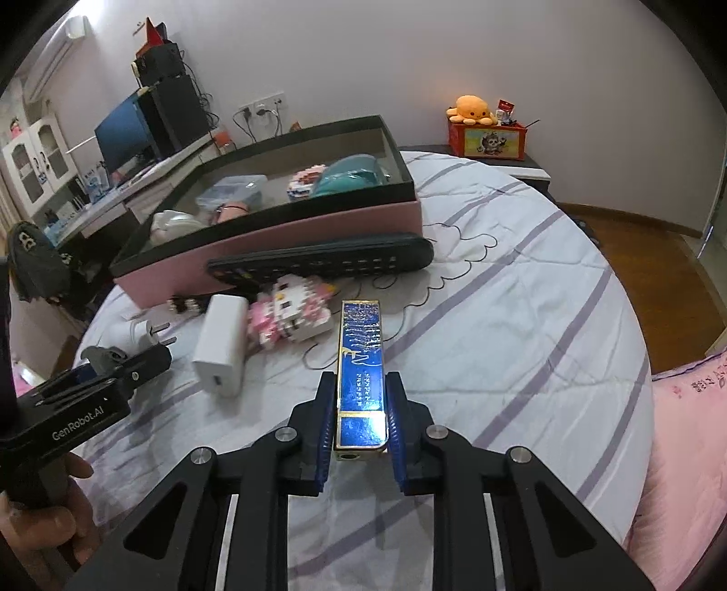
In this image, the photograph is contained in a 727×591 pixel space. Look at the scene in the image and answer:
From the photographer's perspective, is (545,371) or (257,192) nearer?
(545,371)

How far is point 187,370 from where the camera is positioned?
0.543 ft

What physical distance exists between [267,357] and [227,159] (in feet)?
1.074

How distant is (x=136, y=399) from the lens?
15.4cm

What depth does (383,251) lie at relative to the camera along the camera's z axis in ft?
0.520

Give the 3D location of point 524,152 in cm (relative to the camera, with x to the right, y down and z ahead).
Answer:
(78.2, -75.0, 99.1)

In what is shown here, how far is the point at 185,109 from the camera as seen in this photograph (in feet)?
2.740

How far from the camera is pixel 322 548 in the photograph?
0.290 ft

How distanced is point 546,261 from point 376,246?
0.126 meters

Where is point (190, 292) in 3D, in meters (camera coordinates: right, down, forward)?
(-0.145, -0.017, 0.210)

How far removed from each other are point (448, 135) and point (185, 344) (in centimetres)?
138.5

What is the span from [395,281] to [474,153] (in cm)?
112.3

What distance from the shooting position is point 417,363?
0.142 m

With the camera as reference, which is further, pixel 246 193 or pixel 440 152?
pixel 440 152

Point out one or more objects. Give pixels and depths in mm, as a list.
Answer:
- blue case [361, 363]: 113 mm
- box [272, 236]: 173 mm

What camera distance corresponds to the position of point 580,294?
0.472ft

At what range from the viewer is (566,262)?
16.3cm

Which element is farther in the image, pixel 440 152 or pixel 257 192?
pixel 440 152
